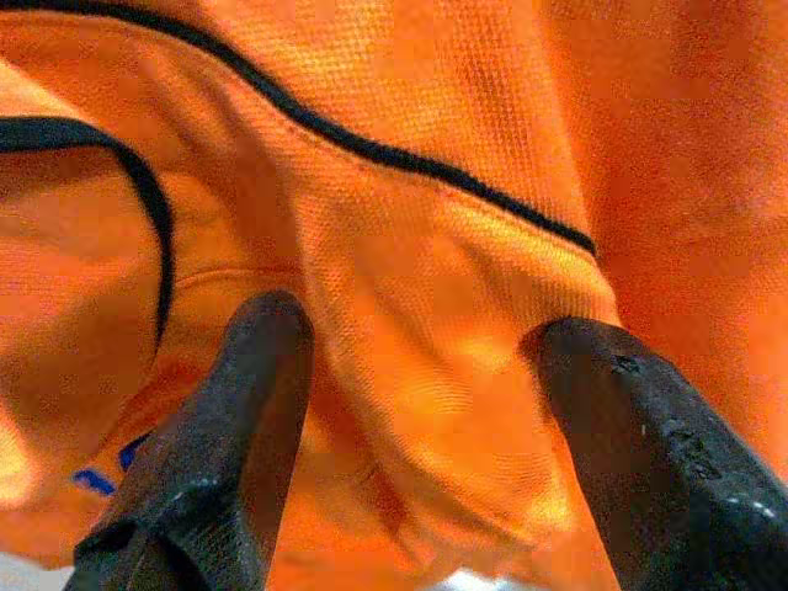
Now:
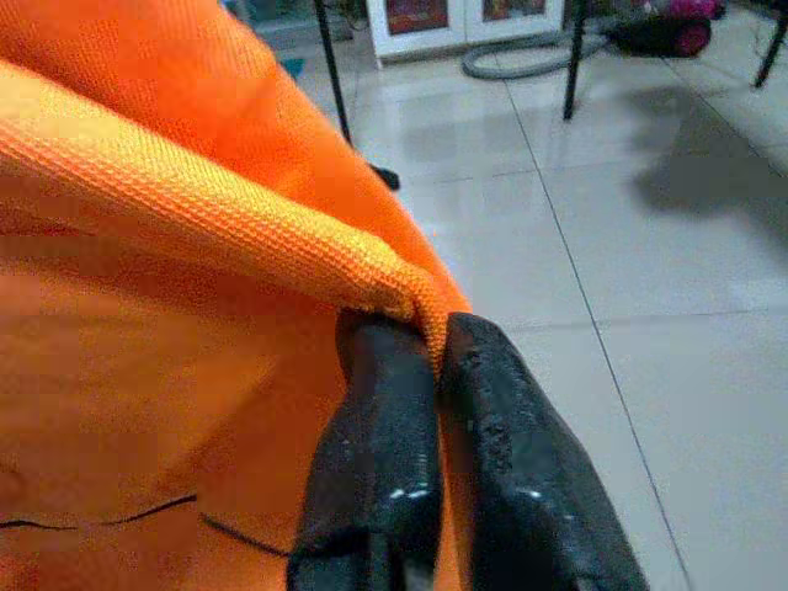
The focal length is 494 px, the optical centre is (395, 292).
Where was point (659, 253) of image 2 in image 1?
out of view
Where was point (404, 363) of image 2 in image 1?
on the gripper
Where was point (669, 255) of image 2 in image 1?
out of view
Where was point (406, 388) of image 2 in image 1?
on the gripper
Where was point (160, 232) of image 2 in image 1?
moved
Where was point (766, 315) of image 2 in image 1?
out of view
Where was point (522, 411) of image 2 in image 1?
on the gripper
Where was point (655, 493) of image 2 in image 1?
out of view
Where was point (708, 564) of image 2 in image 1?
out of view
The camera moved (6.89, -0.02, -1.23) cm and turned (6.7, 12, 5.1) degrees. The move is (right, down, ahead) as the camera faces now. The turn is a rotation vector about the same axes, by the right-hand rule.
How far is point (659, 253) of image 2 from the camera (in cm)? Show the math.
Match in image 1: out of view, so can't triangulate
Estimated depth ~ 97.2 cm
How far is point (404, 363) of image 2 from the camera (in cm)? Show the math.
Match in image 1: it moves with the camera, so can't triangulate
Estimated depth ~ 7.1 cm
